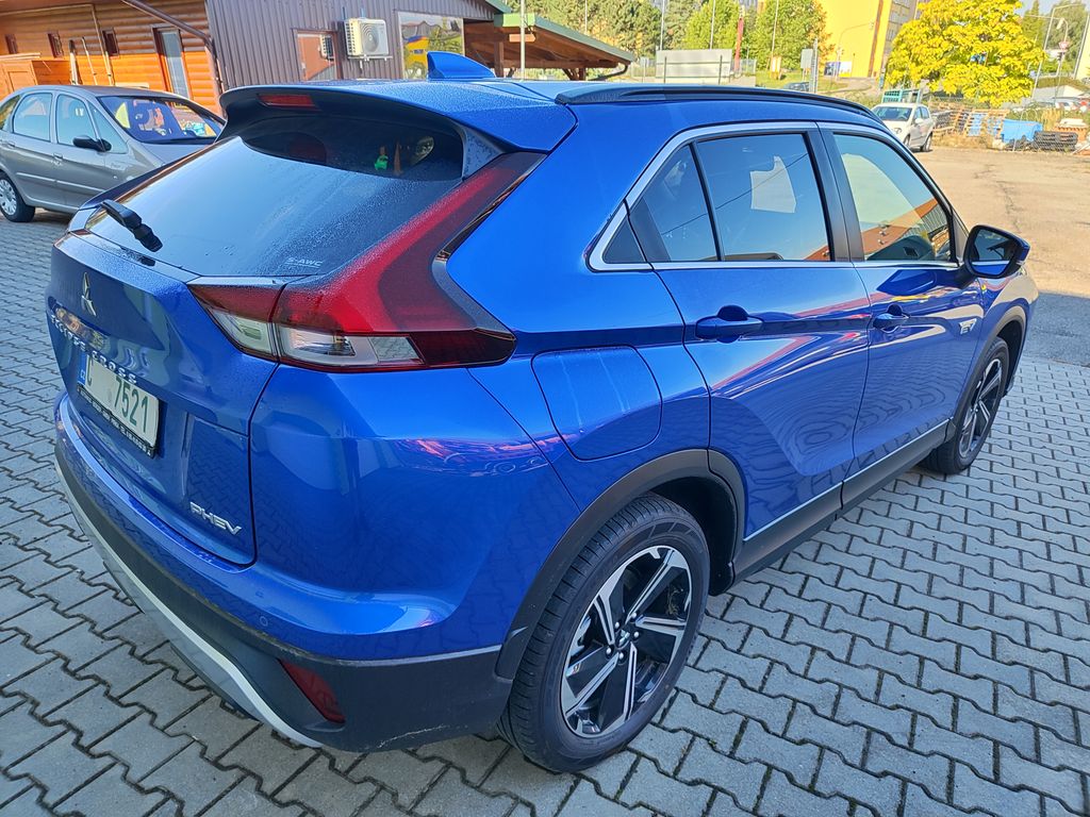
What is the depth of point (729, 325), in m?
1.656
